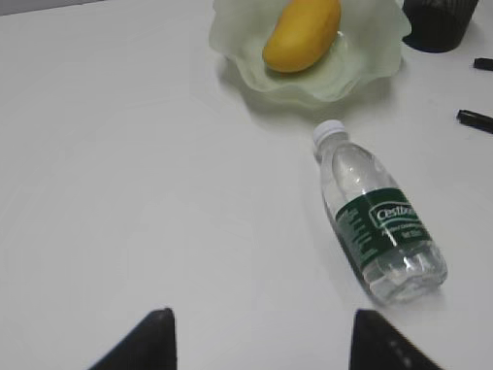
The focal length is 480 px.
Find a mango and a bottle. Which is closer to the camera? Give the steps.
Mango: at (304, 34), depth: about 50.1 cm
Bottle: at (390, 247), depth: about 34.9 cm
Depths: 34.9 < 50.1
Answer: bottle
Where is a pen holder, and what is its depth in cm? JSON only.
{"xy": [440, 21], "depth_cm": 53.0}
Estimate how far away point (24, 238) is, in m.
0.413
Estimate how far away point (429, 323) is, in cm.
37.0
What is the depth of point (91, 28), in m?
0.580
